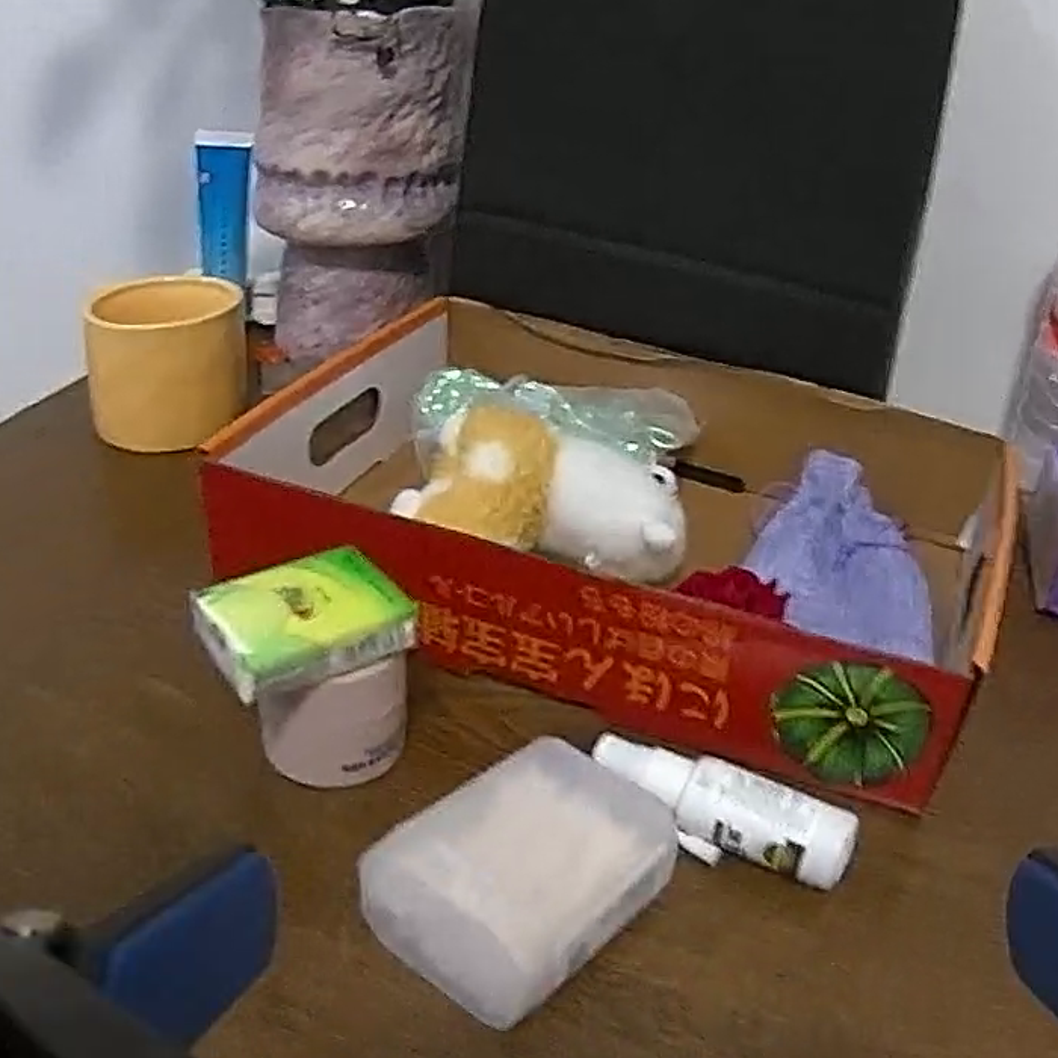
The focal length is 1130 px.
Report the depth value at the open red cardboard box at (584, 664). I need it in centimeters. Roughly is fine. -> approx. 44 centimeters
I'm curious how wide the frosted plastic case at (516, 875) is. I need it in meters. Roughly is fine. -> approx. 0.09 meters
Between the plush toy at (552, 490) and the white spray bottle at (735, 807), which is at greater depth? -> the plush toy
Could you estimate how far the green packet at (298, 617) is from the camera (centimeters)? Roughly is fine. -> approx. 37 centimeters
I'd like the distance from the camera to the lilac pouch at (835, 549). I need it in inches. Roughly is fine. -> approx. 21 inches
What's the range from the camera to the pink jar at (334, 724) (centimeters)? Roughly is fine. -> approx. 38 centimeters
